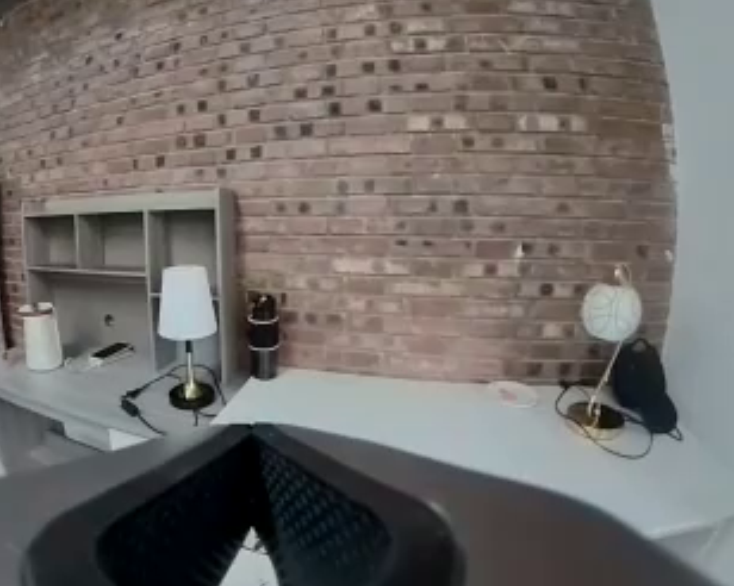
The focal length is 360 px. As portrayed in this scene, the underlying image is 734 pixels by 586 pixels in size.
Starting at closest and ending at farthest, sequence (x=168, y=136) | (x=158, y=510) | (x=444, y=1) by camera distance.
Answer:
1. (x=158, y=510)
2. (x=444, y=1)
3. (x=168, y=136)

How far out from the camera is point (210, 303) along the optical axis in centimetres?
87.4

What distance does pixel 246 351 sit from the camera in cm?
114.1

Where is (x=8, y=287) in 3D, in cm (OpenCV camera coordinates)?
(-169.4, 1.7, 117.6)

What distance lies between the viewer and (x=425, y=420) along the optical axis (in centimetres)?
91.9

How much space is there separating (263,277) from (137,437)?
1.949 ft

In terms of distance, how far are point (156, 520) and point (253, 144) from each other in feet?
3.658

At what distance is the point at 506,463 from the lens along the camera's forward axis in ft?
2.490

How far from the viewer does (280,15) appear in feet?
3.001

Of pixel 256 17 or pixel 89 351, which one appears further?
pixel 89 351

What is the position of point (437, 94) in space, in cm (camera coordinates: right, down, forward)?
(22.3, -54.9, 96.0)

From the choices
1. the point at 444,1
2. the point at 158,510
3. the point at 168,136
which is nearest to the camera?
the point at 158,510

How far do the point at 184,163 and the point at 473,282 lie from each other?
0.976m

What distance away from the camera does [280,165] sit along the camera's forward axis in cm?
102.0

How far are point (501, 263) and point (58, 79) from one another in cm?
180.1

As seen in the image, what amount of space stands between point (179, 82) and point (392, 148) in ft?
2.441

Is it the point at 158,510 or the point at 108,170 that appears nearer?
the point at 158,510

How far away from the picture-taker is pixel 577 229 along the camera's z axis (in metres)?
1.024

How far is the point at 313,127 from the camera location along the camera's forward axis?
3.254 feet

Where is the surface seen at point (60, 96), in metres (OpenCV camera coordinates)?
(-1.203, -0.811, 0.975)

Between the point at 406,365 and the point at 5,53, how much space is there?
226.7cm

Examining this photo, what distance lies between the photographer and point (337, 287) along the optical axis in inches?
42.91

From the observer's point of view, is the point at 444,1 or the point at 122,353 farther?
the point at 122,353
